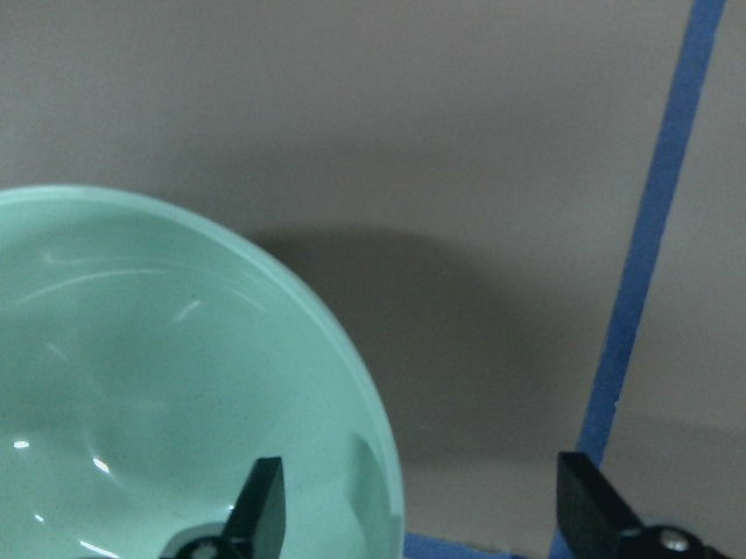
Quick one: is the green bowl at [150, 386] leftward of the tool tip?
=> Yes
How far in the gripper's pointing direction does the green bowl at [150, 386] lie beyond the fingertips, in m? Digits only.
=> 0.030
